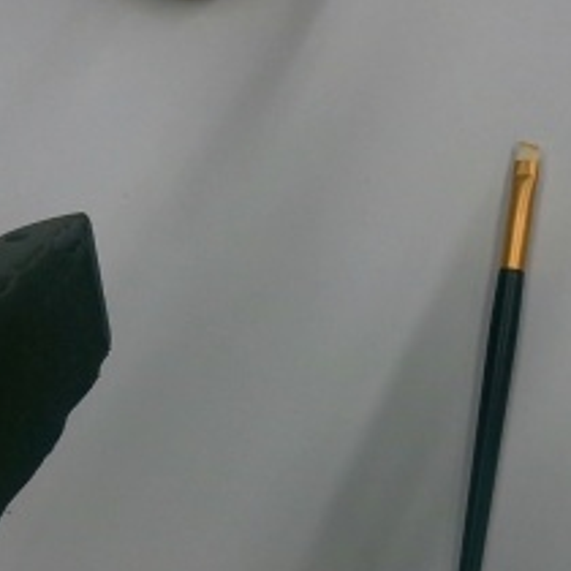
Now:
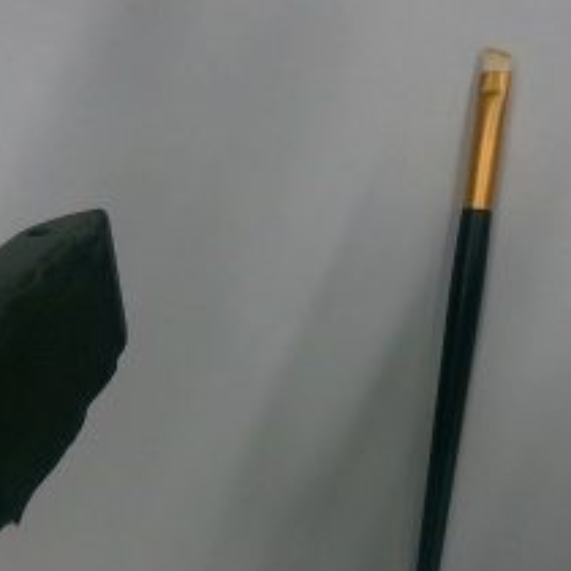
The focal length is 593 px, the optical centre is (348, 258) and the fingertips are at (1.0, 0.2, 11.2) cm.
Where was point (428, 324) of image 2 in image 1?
[468, 367]
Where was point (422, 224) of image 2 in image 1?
[464, 281]
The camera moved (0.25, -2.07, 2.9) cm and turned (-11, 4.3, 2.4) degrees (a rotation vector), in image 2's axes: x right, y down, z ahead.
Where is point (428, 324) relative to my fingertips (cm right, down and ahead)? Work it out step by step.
In image 1: (468, 367)
Lens distortion: small
With the camera's turn undone = (468, 367) rotated by (11, -4.3, -2.4) degrees = (423, 247)
Disparity in y = 247 - 324 = -77 px
Pixels from centre = 247 - 258 = -11 px
Depth = (focal length × move down - pixels from centre × move ahead) / disparity = (593 × (-2.07) - (-11) × 2.9) / (-77) = (-1227.51 - (-31.9)) / (-77) = -1195.61 / (-77) = 15.5 cm
Right of the camera = (x - centre x) × depth / focal length = (428 - 348) × 15.5 / 593 = 2.1 cm
Down from the camera = (y - centre y) × depth / focal length = (324 - 258) × 15.5 / 593 = 1.7 cm
From the fingertips = (right, down, depth) - fingertips = (2.1, 1.7, 15.5) - (1.0, 0.2, 11.2) = (1.1, 1.5, 4.3) cm
Would the fingertips close on that exact spot? no
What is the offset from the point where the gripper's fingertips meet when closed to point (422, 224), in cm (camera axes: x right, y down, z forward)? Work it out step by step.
In image 1: (464, 281)
Lens distortion: small
With the camera's turn undone = (464, 281) rotated by (11, -4.3, -2.4) degrees = (418, 163)
Disparity in y = 163 - 224 = -61 px
Pixels from centre = 163 - 258 = -95 px
Depth = (focal length × move down - pixels from centre × move ahead) / disparity = (593 × (-2.07) - (-95) × 2.9) / (-61) = (-1227.51 - (-275.5)) / (-61) = -952.01 / (-61) = 15.6 cm
Right of the camera = (x - centre x) × depth / focal length = (422 - 348) × 15.6 / 593 = 1.9 cm
Down from the camera = (y - centre y) × depth / focal length = (224 - 258) × 15.6 / 593 = -0.9 cm
From the fingertips = (right, down, depth) - fingertips = (1.9, -0.9, 15.6) - (1.0, 0.2, 11.2) = (0.9, -1.1, 4.4) cm
Would the fingertips close on that exact spot? no
